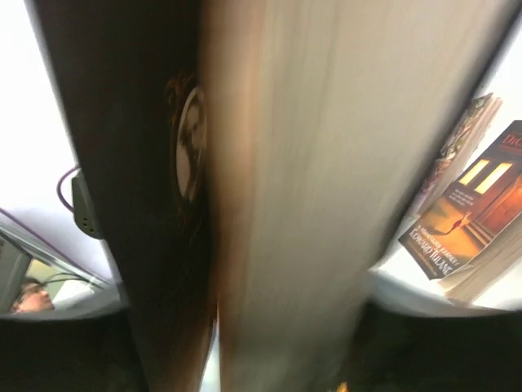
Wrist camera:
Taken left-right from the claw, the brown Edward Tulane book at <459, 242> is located 21 cm to the right.
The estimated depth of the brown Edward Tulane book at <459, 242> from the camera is 33 cm.
